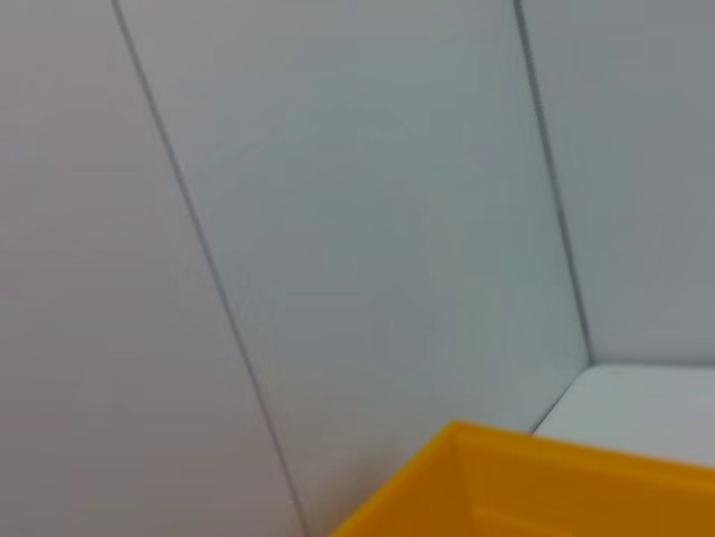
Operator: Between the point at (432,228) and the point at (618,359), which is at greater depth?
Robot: the point at (618,359)
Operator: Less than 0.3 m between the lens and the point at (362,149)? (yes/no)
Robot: no
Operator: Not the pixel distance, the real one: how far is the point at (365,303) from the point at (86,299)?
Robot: 0.203 m
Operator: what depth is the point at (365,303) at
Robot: 0.483 m
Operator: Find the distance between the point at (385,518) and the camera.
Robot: 0.401 m
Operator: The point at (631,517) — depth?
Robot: 0.370 m
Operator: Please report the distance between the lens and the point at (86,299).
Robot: 0.337 m
